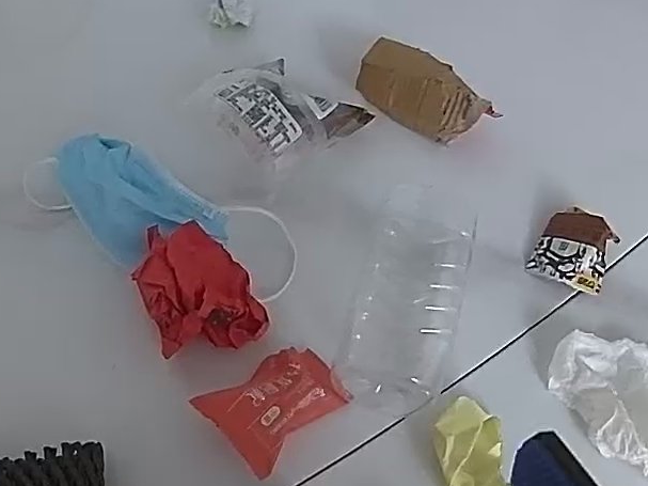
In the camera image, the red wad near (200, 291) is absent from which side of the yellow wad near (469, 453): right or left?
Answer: Right
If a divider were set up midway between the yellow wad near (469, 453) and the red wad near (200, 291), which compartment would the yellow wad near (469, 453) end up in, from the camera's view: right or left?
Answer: Right
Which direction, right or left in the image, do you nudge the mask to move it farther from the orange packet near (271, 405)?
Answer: Left
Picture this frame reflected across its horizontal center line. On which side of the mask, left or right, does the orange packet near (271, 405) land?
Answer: Right
